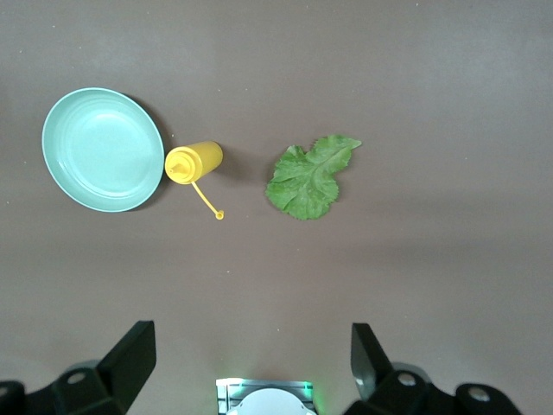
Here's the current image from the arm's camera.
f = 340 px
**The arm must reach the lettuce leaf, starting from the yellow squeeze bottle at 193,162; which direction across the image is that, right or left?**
right

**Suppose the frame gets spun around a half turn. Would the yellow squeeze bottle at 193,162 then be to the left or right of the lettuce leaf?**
right

